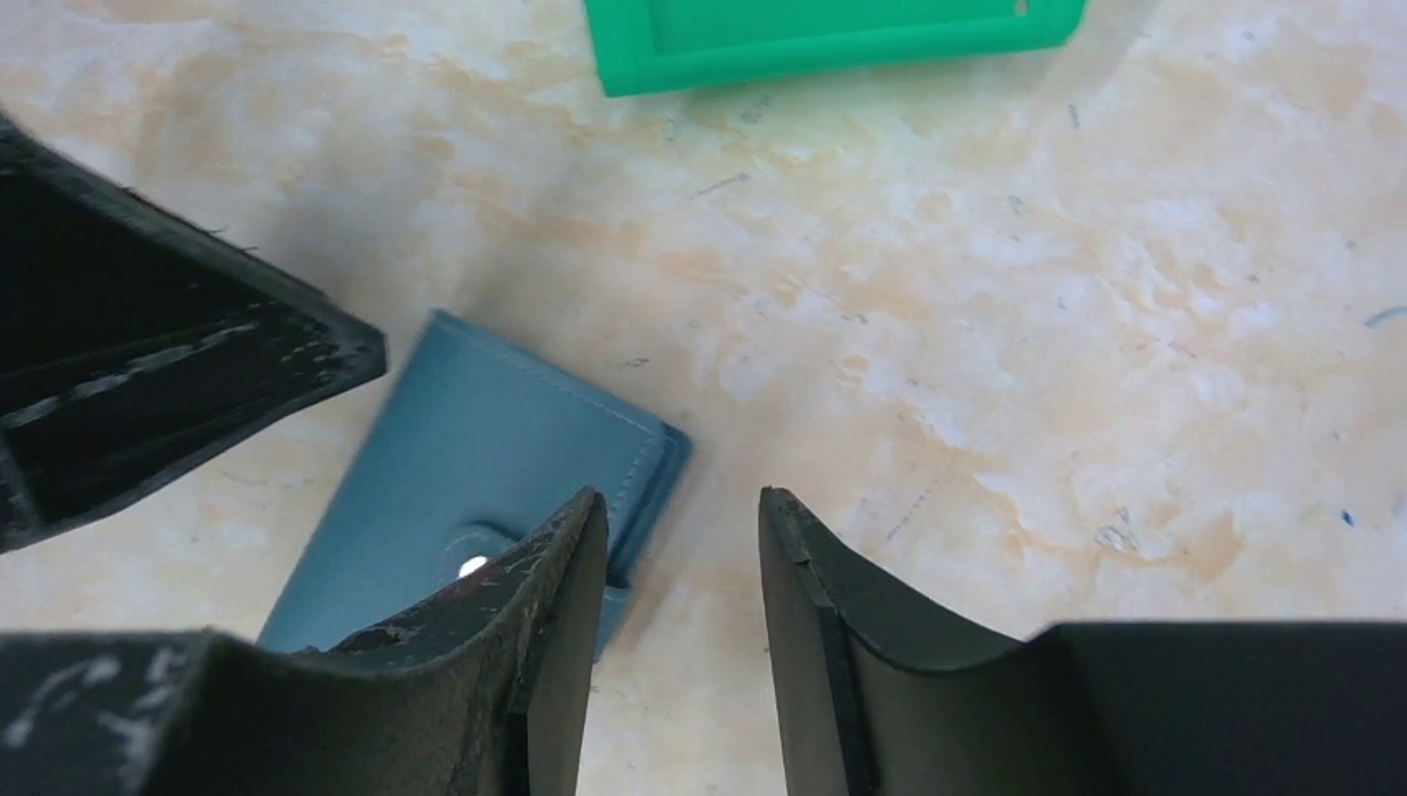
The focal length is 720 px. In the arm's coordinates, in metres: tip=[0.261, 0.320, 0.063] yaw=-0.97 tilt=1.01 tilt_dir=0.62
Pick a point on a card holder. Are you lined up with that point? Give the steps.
Card holder: pixel (481, 456)
Going straight down, the gripper lands at: (693, 503)
Gap right in the image ~ -0.053 m
Gap up in the image ~ 0.011 m
Image right, in the arm's axes = (cos(yaw), sin(yaw)) = (cos(-0.97), sin(-0.97)) = (0.565, -0.825)
Image up, in the arm's axes = (-sin(yaw), cos(yaw)) = (0.825, 0.565)
Move = gap right * image right + gap up * image up = -0.053 * (0.565, -0.825) + 0.011 * (0.825, 0.565) = (-0.021, 0.050) m
Goal = tip + move = (0.261, 0.320) + (-0.021, 0.050) = (0.240, 0.370) m
Length of the move = sqrt((-0.021)**2 + 0.050**2) = 0.054 m
Lined up (within 0.02 m)? 0.054 >= 0.02, so no
